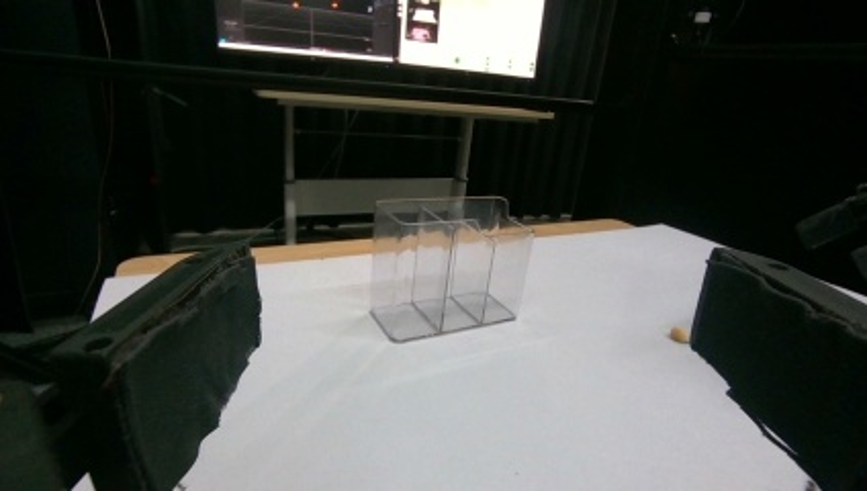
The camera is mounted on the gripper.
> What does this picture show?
A clear plastic organiser with compartments stands on a white-topped table between two dark gripper jaws, with a lit screen and another table in the background.
> I'm curious how wide the organiser located at (450, 269) is.
0.133 m
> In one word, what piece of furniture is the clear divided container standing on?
Table
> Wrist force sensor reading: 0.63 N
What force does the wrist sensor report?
0.63 N
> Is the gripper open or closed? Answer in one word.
Open
